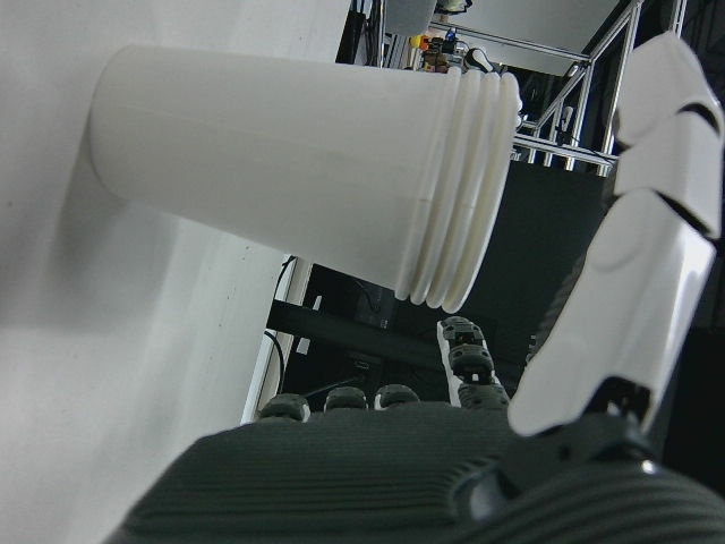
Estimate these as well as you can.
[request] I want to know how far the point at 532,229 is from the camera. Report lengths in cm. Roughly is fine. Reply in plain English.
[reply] Somewhere near 65 cm.
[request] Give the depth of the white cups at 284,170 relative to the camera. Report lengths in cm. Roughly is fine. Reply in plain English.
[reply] Roughly 15 cm.
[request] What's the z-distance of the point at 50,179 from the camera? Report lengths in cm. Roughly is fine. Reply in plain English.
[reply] 15 cm, roughly.
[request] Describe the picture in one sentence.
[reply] A robot hand with black and white fingers is near a white, ridged-rim container on a pale surface, with a metal frame and dark equipment in the background.
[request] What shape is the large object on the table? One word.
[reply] Cylindrical
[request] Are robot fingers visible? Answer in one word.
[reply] Yes
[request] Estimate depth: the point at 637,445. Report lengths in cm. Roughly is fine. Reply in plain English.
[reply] That's 7 cm.
